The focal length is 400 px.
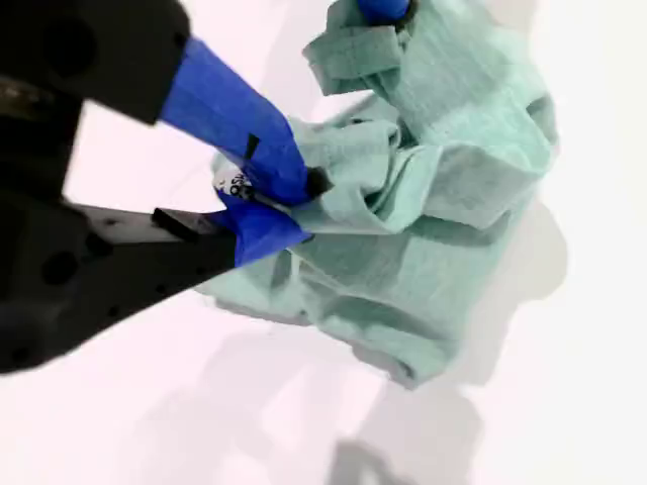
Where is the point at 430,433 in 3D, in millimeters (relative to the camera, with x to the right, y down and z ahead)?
(36, 65, 137)

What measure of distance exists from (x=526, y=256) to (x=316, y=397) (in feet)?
0.324

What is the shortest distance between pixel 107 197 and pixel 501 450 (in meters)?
0.292

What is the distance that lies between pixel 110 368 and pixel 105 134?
0.567 ft

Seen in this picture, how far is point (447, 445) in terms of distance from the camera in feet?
0.438

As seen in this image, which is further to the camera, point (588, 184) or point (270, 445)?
point (270, 445)

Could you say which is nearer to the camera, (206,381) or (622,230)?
(622,230)

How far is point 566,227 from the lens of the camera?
0.117 metres

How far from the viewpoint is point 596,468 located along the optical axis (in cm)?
11.0

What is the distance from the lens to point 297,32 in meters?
0.188

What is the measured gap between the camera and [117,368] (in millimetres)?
264

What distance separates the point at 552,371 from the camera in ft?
0.384

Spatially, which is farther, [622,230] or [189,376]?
[189,376]

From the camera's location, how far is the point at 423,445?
0.454 feet

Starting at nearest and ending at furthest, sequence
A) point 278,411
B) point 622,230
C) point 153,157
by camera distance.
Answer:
point 622,230 → point 278,411 → point 153,157

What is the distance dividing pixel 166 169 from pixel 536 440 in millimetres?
233

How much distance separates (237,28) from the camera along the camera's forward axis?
0.214 meters

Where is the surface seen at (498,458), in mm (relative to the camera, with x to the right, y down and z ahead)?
(54, 66, 124)

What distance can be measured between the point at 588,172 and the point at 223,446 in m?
0.195

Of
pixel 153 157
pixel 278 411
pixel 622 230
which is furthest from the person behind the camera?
pixel 153 157

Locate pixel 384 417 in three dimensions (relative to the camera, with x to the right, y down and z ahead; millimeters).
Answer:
(22, 63, 148)

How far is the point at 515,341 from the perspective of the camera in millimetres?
123

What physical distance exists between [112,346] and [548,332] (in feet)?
0.868
